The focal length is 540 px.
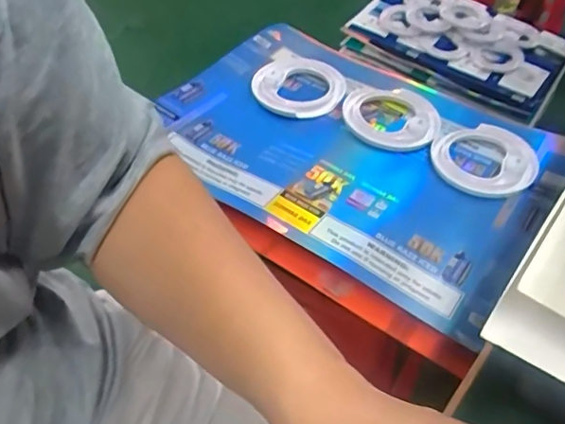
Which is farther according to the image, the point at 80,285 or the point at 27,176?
the point at 80,285

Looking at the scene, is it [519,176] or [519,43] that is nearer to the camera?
[519,176]

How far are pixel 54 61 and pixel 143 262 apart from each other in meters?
0.130

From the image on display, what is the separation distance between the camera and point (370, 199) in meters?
0.650

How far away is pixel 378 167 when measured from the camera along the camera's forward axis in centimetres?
71.0

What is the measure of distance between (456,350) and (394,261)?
11.4 cm

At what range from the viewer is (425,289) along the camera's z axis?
56.7cm

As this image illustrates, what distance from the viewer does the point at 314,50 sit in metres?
0.845

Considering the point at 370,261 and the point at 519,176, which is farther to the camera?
the point at 519,176

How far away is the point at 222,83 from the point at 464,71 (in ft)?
2.618

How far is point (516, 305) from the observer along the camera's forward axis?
228 millimetres

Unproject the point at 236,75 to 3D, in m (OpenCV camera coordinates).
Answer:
(-0.069, -0.205, 0.818)

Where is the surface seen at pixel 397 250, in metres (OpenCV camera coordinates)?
(0.128, 0.043, 0.600)

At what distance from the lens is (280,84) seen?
0.800 m

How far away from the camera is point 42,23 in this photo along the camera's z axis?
0.791ft

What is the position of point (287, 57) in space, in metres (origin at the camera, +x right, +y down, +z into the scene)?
(0.008, -0.245, 0.859)

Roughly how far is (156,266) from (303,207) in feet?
1.058

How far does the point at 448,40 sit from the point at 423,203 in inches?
34.45

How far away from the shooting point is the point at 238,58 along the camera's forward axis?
2.736 ft

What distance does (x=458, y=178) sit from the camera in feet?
2.223

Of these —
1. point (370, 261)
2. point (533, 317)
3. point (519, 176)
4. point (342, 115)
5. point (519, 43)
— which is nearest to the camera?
point (533, 317)

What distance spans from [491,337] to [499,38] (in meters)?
1.325

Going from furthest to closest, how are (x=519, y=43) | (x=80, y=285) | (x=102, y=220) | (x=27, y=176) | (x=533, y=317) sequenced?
(x=519, y=43)
(x=80, y=285)
(x=102, y=220)
(x=27, y=176)
(x=533, y=317)
